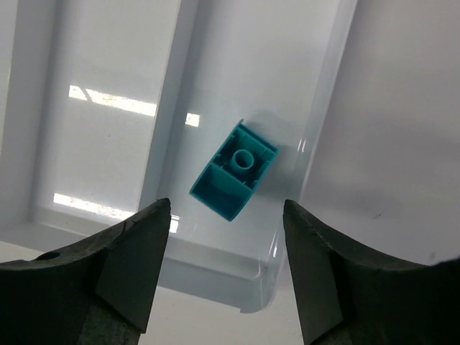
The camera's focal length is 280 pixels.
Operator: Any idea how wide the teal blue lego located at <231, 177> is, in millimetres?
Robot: 31 millimetres wide.
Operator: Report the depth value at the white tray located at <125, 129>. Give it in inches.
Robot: Approximately 8.4 inches.
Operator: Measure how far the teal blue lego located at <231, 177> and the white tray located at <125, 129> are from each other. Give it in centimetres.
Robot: They're about 9.9 centimetres apart.
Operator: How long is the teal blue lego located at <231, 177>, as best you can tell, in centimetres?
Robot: It's about 5.5 centimetres long.
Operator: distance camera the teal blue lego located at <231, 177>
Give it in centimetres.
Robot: Maybe 16.7 centimetres.
